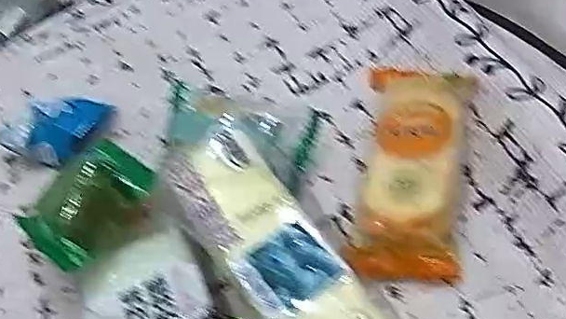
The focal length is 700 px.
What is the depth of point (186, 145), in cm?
31.3
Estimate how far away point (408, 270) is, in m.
0.259
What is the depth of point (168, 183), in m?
0.278
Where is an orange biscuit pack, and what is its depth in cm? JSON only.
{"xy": [411, 180], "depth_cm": 26.2}
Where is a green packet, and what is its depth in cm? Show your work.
Location: (91, 209)
Edges: (47, 256), (135, 159)
Apparent span = √((135 - 47)² + (256 - 159)²) = 131 px
Physical span ≈ 5.5 cm
Depth = focal length × physical span / apparent span = 700 × 5.5 / 131 = 29.4 cm
